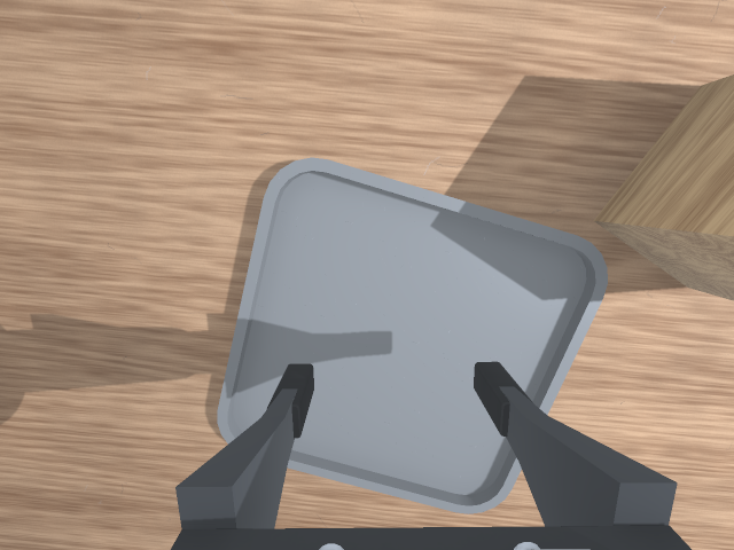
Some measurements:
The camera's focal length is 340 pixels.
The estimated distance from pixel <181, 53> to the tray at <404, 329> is 17.0 centimeters.
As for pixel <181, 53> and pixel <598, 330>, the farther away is pixel <598, 330>.
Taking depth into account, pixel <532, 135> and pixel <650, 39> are 6.2 centimeters apart.
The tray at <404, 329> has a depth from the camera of 18.0 centimeters.
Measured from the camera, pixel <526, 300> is 17.5 centimeters away.
